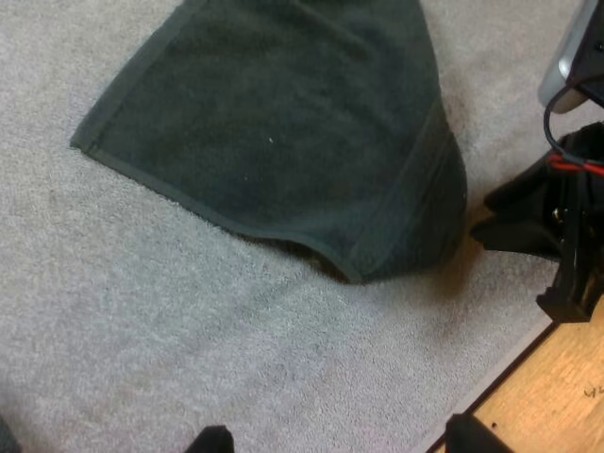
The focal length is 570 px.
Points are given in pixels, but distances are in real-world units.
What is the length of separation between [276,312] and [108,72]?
185 millimetres

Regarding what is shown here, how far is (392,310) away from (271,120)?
0.501ft

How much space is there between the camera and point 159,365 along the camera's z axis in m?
0.328

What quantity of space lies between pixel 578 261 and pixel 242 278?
19.0 centimetres

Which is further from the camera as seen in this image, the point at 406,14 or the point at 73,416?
the point at 406,14

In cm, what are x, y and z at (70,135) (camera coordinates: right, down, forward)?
(-14.6, -6.0, 34.7)

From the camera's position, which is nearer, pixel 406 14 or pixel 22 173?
pixel 22 173

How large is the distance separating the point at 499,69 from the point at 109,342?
36.5 cm

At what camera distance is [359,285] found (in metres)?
0.382

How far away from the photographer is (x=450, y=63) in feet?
1.512

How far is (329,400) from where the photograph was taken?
35.5cm

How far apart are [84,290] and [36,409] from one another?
6.6cm

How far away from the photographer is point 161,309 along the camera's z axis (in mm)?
337

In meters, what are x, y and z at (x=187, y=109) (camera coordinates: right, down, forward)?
(-0.083, -0.082, 0.374)

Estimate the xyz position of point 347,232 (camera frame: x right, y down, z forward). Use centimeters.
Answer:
(2.0, -0.2, 35.2)

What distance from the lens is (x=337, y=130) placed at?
0.404 meters

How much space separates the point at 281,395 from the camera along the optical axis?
346 millimetres

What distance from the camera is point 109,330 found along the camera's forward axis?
1.066 feet

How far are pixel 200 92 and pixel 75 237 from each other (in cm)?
12.3

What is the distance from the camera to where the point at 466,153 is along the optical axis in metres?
0.439
